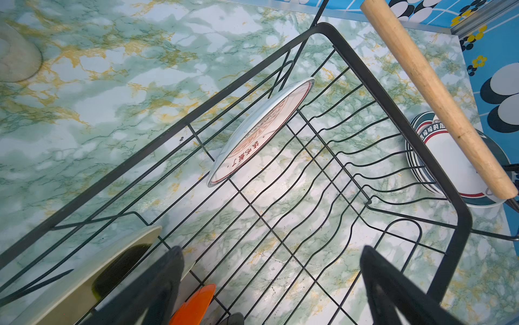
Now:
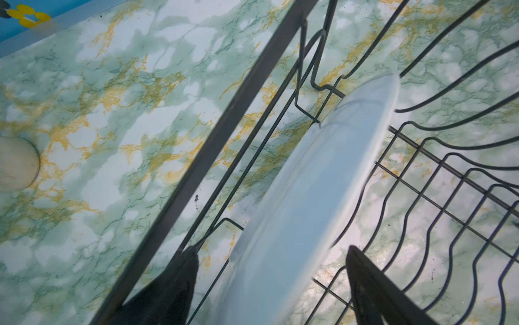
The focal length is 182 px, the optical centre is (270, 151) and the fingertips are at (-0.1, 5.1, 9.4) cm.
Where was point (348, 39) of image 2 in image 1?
[302, 79]
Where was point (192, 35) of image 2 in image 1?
[211, 35]
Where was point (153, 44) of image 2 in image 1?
[181, 28]
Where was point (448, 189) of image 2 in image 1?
[336, 170]
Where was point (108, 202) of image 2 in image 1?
[100, 120]
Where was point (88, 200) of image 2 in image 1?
[80, 113]
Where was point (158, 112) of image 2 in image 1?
[170, 71]
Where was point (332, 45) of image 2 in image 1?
[293, 78]
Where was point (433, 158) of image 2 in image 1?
[332, 154]
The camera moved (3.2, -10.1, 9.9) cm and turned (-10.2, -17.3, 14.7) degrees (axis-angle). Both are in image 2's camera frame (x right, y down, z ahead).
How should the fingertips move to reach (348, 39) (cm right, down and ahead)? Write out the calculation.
Match in image 1: (302, 79)
Lens distortion: small, but non-square pixels can throw off triangulation
Depth ~ 21.6 cm
Right of the camera ~ 9.1 cm
Down from the camera ~ -12.3 cm
From the fingertips = (right, down, depth) - fingertips = (9.1, -12.3, 21.6) - (-0.1, 5.1, 9.4) = (9.2, -17.4, 12.2) cm
Between the fingers? no
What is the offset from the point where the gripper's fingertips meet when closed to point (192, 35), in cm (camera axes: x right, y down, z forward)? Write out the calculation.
Match in image 1: (211, 35)
Lens distortion: small, but non-square pixels can throw off triangulation
Depth ~ 22.6 cm
Right of the camera ~ -9.9 cm
Down from the camera ~ -13.5 cm
From the fingertips = (right, down, depth) - fingertips = (-9.9, -13.5, 22.6) - (-0.1, 5.1, 9.4) = (-9.8, -18.6, 13.2) cm
Between the fingers? no
